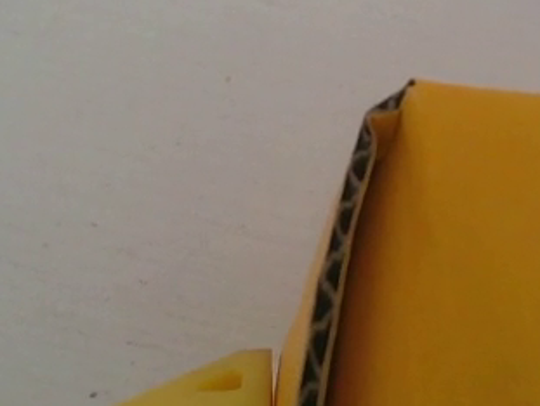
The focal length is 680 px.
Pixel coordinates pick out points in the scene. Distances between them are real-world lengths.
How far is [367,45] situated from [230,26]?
30mm

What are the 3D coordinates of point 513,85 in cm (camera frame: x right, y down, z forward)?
(5.4, -2.6, 15.0)

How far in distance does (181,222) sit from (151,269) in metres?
0.011

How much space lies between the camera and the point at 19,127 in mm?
139

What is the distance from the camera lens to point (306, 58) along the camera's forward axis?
146 mm

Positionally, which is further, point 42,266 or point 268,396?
point 42,266

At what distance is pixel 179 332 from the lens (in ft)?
0.445

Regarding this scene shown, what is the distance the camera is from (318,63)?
0.147 m

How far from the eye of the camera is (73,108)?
0.141 metres

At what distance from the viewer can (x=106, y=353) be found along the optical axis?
0.134 meters

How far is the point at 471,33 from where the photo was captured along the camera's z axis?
15.0cm

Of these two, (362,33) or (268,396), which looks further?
(362,33)

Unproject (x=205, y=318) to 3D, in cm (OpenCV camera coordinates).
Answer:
(-1.3, 2.2, 13.7)

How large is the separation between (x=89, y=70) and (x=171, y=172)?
0.093 feet

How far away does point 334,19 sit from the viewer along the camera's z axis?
0.487 ft

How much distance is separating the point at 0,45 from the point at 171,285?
62 millimetres

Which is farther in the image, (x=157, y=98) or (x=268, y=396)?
(x=157, y=98)

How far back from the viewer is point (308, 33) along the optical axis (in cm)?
14.7

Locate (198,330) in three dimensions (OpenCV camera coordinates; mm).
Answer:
(-14, 25, 136)

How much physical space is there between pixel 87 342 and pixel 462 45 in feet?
0.332

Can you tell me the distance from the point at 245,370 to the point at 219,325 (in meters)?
0.051
